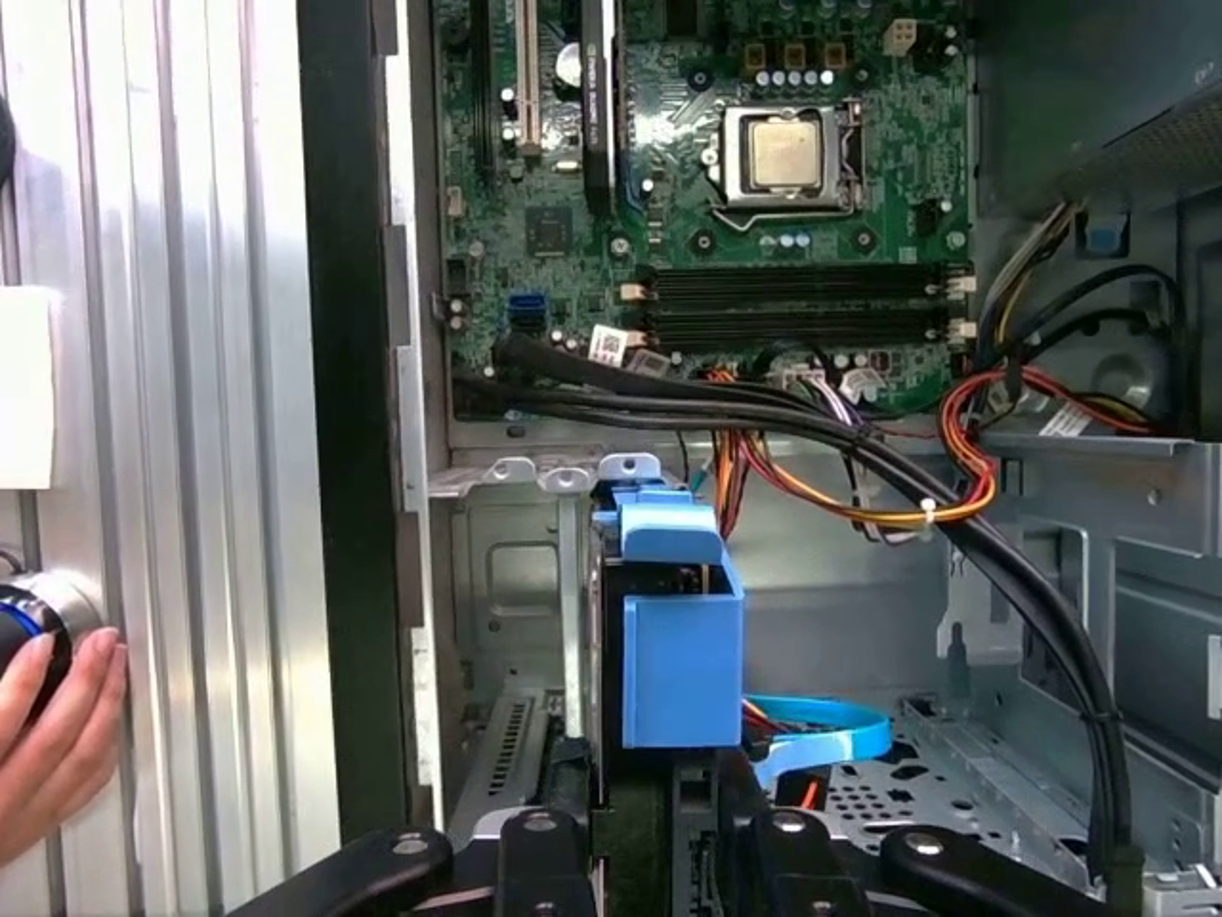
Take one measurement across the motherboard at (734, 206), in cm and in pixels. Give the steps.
Actual size ≈ 24.5 cm
Endpoints: (442, 206), (969, 206)
Size in pixels = 969 - 442 = 527 px
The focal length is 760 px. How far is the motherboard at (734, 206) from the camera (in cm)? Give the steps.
Depth = focal length * actual size / size in pixels = 760 * 24.5 / 527 = 35.3 cm
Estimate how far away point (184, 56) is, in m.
0.357
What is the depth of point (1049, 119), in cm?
30.2
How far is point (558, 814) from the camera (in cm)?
11.0
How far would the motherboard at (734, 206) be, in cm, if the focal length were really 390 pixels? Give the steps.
Depth = focal length * actual size / size in pixels = 390 * 24.5 / 527 = 18.1 cm
